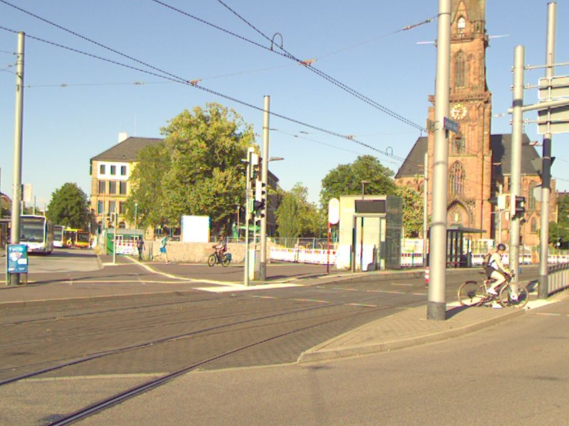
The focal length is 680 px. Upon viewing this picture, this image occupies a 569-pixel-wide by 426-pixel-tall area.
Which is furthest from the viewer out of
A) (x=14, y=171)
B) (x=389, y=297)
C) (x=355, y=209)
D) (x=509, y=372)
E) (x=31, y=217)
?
(x=31, y=217)

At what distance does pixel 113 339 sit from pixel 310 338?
10.3 ft

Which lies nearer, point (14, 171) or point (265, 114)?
point (14, 171)

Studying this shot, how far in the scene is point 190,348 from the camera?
9.35 meters

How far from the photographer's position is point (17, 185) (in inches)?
821

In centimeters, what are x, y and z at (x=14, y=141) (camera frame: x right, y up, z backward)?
(-855, 217, -2081)

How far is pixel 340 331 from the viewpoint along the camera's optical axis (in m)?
10.9

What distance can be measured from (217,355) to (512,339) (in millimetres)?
4873

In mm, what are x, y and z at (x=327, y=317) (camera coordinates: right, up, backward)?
(862, -2072, -13918)

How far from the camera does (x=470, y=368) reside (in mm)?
8379

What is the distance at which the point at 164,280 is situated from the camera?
21.6 m

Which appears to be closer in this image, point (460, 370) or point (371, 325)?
point (460, 370)

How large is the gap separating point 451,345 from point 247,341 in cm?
304

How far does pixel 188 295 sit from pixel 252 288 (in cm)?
392

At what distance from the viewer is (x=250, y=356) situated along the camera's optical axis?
8.87 metres

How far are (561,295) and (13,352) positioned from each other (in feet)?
57.3

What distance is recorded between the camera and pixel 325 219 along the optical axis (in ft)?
107

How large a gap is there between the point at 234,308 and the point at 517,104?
10.3 meters

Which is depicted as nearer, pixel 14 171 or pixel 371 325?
pixel 371 325

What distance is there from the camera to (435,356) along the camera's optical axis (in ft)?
30.9

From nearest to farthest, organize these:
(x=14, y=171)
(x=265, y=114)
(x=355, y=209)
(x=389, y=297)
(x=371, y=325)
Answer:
(x=371, y=325), (x=389, y=297), (x=14, y=171), (x=265, y=114), (x=355, y=209)

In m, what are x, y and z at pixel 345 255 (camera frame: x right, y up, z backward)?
(3.46, -2.41, -39.66)

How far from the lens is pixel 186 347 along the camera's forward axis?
31.2 feet
